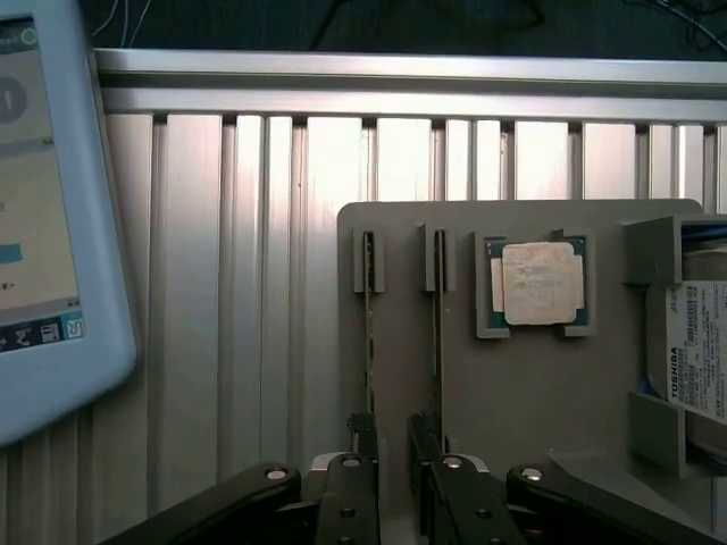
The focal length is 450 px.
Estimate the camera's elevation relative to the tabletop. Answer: 25.5 cm.
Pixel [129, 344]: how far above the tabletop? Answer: 3.2 cm.
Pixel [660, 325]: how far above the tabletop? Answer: 2.6 cm.
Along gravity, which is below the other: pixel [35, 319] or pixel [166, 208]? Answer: Pixel [166, 208].
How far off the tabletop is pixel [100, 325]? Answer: 3.5 cm.
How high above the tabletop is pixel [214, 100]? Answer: 0.0 cm.
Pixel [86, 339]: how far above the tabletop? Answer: 3.5 cm.
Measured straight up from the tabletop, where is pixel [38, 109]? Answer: 3.2 cm.
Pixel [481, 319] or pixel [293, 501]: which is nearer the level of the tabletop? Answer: Pixel [481, 319].
